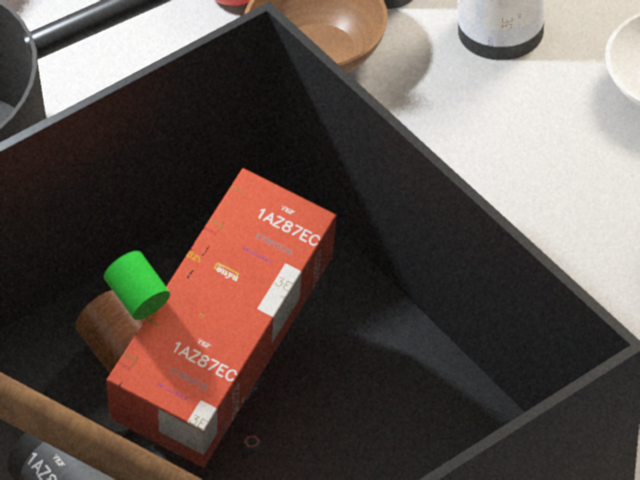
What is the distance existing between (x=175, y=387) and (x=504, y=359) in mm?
235

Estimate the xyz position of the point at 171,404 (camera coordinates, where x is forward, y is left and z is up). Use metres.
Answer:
(1.520, 0.096, -0.106)

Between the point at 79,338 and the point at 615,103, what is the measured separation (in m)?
0.457

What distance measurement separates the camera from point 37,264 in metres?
1.675

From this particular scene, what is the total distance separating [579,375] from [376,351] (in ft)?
0.624

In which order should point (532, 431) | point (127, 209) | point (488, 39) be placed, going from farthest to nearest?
point (488, 39) > point (127, 209) > point (532, 431)

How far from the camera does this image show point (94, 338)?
5.340ft

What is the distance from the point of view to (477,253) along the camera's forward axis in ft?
5.130

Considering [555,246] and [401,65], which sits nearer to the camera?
[555,246]

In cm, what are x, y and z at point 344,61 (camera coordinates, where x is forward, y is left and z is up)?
(181.2, -1.9, 13.7)

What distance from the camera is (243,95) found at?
1701 millimetres

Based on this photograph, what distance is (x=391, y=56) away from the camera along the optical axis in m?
1.867

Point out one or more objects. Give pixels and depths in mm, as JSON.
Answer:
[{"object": "cylinder", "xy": [137, 285], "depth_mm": 1526}]

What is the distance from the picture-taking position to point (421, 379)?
5.400ft

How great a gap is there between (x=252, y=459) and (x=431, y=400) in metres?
0.132

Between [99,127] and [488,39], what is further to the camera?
[488,39]

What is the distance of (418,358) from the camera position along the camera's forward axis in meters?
1.659

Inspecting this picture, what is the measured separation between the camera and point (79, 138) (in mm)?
1621
